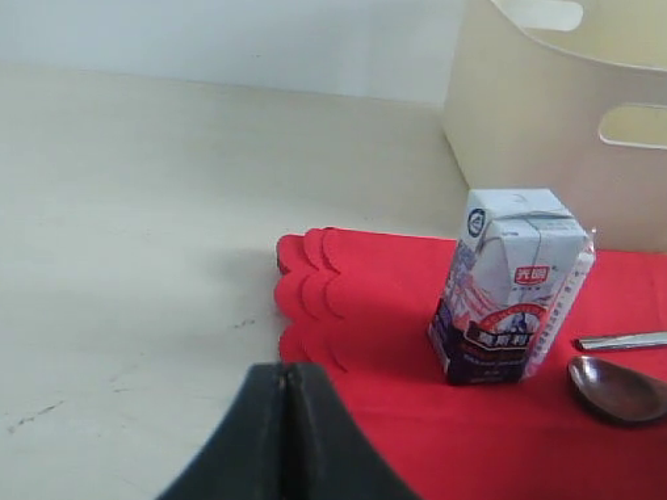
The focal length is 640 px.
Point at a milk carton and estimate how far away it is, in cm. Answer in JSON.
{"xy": [521, 244], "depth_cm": 29.2}
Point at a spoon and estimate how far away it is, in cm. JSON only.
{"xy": [624, 395], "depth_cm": 34.9}
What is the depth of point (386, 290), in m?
0.408
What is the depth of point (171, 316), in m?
0.389
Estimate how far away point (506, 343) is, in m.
0.329
